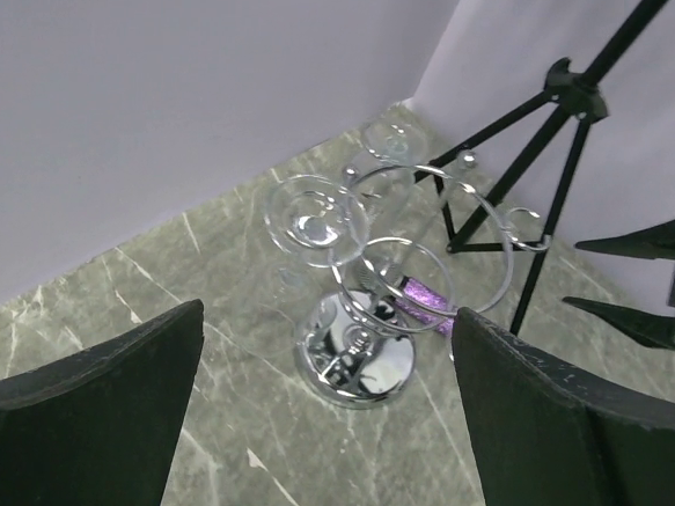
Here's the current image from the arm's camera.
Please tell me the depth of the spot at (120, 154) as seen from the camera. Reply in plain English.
449 mm from the camera.
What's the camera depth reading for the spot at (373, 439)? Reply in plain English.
Roughly 484 mm from the viewpoint.
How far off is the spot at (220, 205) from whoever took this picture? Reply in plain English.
Roughly 602 mm.
